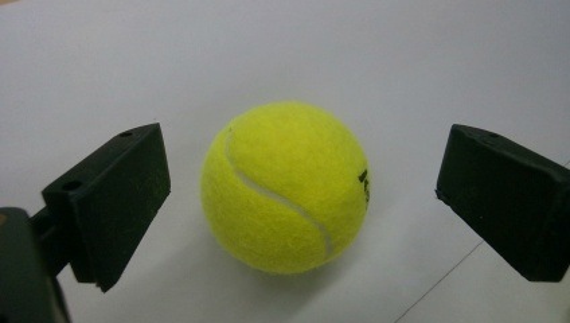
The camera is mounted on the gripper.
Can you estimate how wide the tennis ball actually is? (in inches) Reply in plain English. Maybe 2.3 inches.
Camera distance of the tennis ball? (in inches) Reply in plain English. Roughly 3.4 inches from the viewpoint.
